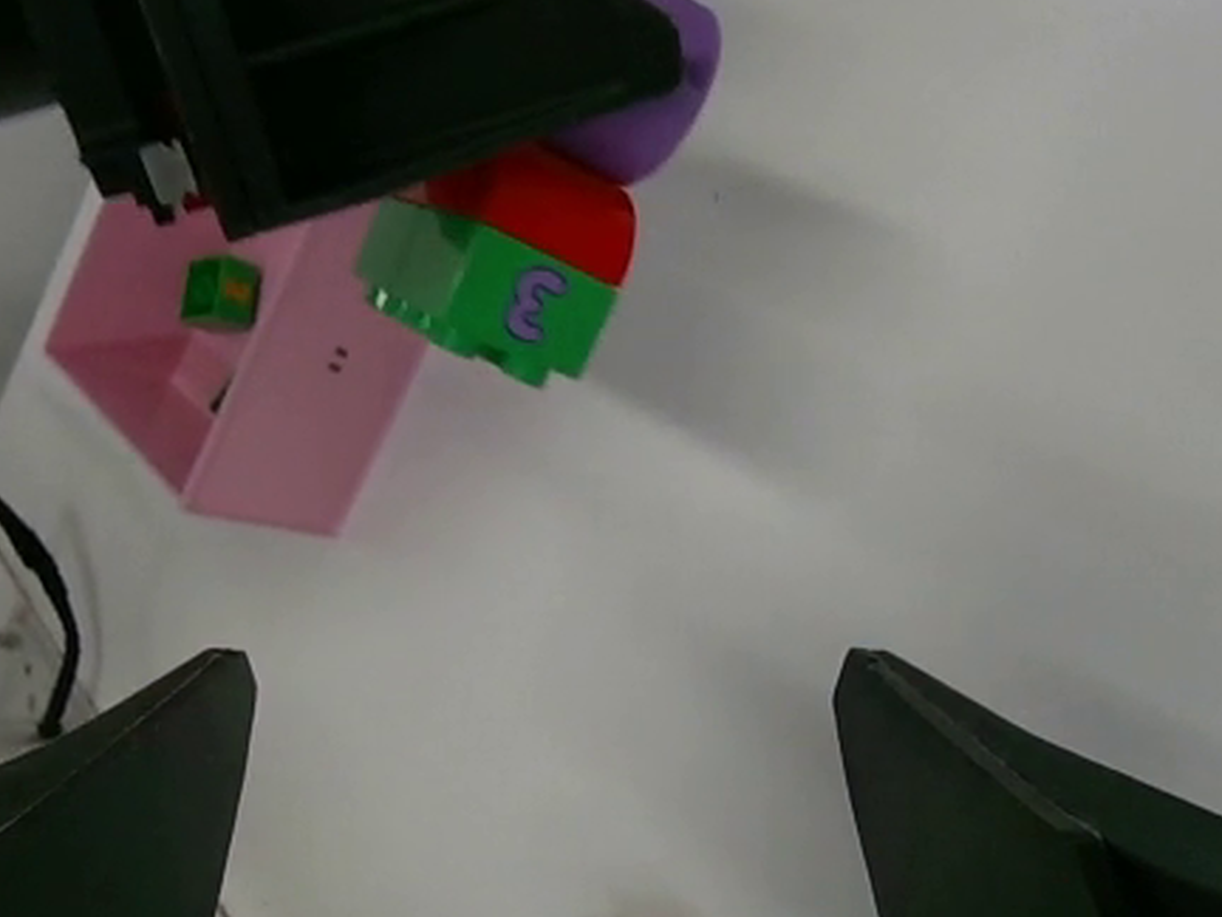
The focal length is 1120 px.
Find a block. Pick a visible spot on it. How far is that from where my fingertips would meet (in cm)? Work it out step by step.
Where the fingertips would meet: at (542, 674), depth ≈ 14.9 cm
Block: at (490, 298), depth ≈ 20.1 cm
Forward = object depth - fingertip depth = 20.1 - 14.9 = 5.2 cm
Right of the fingertips ≈ -1.0 cm
Down from the fingertips ≈ -6.0 cm
Straight-line distance = sqrt(forward^2 + right^2 + down^2) = sqrt(5.2^2 + (-1.0)^2 + (-6.0)^2) = 8.0 cm
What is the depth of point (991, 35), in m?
0.324
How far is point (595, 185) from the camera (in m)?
0.209
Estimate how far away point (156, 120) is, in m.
0.176
